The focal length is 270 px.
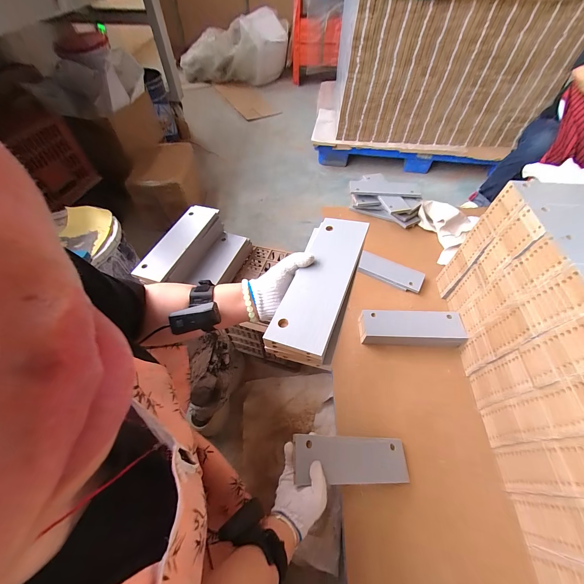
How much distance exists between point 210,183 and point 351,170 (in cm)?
83.7

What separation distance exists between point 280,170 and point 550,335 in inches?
59.41

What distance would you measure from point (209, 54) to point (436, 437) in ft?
9.24

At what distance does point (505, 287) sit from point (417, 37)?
1.28 m

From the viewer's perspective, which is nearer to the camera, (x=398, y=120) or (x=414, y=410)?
(x=414, y=410)

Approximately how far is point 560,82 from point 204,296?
1.86 m

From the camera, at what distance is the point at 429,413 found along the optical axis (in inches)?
25.38

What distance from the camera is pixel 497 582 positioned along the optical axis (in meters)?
0.49

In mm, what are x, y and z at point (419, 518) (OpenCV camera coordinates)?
(266, 473, 556)

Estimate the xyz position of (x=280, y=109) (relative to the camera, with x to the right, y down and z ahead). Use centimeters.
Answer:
(-8.4, -138.8, 202.8)

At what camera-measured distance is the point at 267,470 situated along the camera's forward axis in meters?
0.70

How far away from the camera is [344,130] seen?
1.50 meters

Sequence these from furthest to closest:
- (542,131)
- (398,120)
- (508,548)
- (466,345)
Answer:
(398,120) → (542,131) → (466,345) → (508,548)

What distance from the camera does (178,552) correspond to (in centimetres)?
20.8

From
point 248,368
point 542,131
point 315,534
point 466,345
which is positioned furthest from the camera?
point 542,131

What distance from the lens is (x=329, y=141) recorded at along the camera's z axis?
4.932 feet

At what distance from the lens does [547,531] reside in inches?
18.77

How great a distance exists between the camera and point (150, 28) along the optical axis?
4.368ft

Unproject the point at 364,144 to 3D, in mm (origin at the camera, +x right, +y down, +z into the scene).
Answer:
(406, -829, 1495)

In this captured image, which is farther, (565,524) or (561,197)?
(561,197)

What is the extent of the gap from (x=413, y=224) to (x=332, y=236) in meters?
0.74

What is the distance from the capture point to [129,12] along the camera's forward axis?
1292 millimetres

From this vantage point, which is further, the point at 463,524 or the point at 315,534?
the point at 315,534
